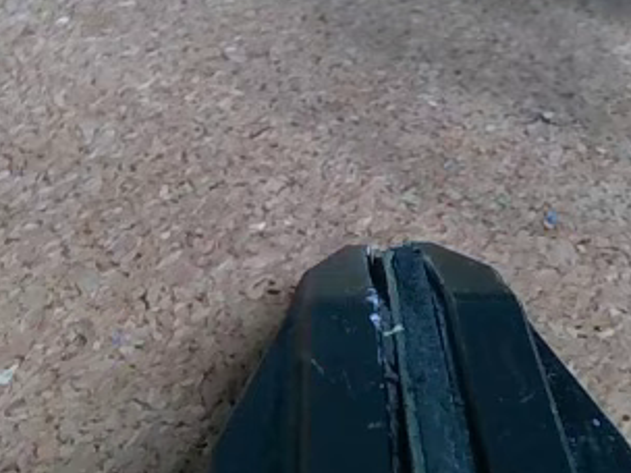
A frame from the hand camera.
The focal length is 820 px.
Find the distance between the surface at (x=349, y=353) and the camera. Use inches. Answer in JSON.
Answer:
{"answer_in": 2.8}
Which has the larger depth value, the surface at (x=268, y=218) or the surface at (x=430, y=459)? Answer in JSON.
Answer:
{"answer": "surface at (x=268, y=218)"}
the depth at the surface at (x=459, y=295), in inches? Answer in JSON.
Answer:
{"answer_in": 3.2}
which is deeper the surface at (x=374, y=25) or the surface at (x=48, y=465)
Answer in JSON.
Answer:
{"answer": "surface at (x=374, y=25)"}
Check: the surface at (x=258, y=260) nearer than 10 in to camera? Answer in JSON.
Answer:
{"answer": true}
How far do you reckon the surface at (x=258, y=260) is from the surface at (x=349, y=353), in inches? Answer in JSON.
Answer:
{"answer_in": 1.7}
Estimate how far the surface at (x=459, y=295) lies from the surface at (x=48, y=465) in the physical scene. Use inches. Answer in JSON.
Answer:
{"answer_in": 1.9}
